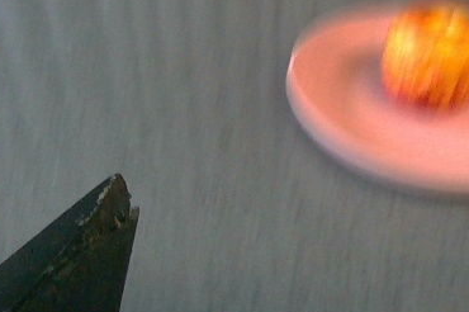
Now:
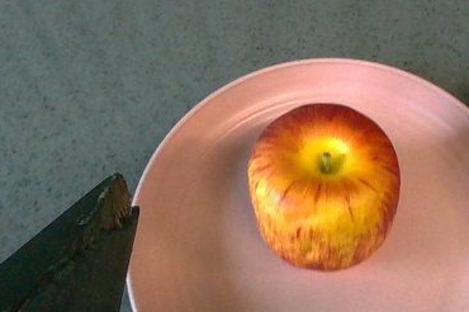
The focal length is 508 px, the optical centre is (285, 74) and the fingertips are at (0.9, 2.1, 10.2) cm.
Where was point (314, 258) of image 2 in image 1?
[425, 87]
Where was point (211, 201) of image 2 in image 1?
[343, 82]
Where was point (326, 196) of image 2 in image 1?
[442, 40]
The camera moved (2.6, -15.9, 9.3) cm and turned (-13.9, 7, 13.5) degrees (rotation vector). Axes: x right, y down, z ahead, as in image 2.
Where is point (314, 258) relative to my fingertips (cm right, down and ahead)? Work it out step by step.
In image 1: (425, 87)
Lens distortion: small
Without the rotation = (425, 87) rotated by (13.9, -7, -13.5) degrees = (348, -62)
Disparity in y = -62 - 258 = -320 px
Pixels from centre = -62 - 74 = -136 px
Depth = (focal length * move down - pixels from centre * move ahead) / disparity = (508 * (-15.9) - (-136) * 9.3) / (-320) = (-8077.2 - (-1264.8)) / (-320) = -6812.4 / (-320) = 21.3 cm
Right of the camera = (x - centre x) * depth / focal length = (314 - 285) * 21.3 / 508 = 1.2 cm
Down from the camera = (y - centre y) * depth / focal length = (258 - 74) * 21.3 / 508 = 7.7 cm
Offset = (right, down, depth) - fingertips = (1.2, 7.7, 21.3) - (0.9, 2.1, 10.2) = (0.3, 5.6, 11.1) cm
Is that point where the fingertips would close? no
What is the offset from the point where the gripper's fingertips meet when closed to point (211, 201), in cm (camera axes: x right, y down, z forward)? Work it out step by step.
In image 1: (343, 82)
Lens distortion: small
Without the rotation = (343, 82) rotated by (13.9, -7, -13.5) degrees = (267, -49)
Disparity in y = -49 - 201 = -250 px
Pixels from centre = -49 - 74 = -123 px
Depth = (focal length * move down - pixels from centre * move ahead) / disparity = (508 * (-15.9) - (-123) * 9.3) / (-250) = (-8077.2 - (-1143.9)) / (-250) = -6933.3 / (-250) = 27.7 cm
Right of the camera = (x - centre x) * depth / focal length = (211 - 285) * 27.7 / 508 = -4.0 cm
Down from the camera = (y - centre y) * depth / focal length = (201 - 74) * 27.7 / 508 = 6.9 cm
Offset = (right, down, depth) - fingertips = (-4.0, 6.9, 27.7) - (0.9, 2.1, 10.2) = (-4.9, 4.8, 17.5) cm
Is that point where the fingertips would close? no
